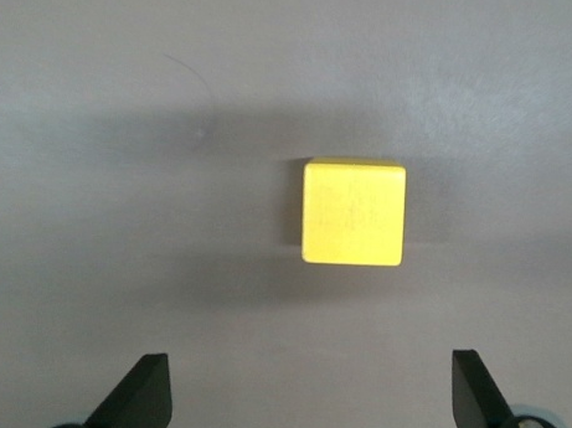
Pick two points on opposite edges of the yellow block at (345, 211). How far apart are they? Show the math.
Real size ≈ 4.9 cm
Endpoints: (302, 210), (405, 214)
Apparent size = sqrt((405 - 302)^2 + (214 - 210)^2) = 103 px
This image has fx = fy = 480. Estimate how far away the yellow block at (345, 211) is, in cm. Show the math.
Depth = focal length * real size / apparent size = 480 * 4.9 / 103 = 22.8 cm
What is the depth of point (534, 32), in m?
0.27
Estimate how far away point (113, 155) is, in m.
0.28
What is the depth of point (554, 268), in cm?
28.7
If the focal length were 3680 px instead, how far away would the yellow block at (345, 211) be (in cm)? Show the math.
Depth = focal length * real size / apparent size = 3680 * 4.9 / 103 = 175.1 cm
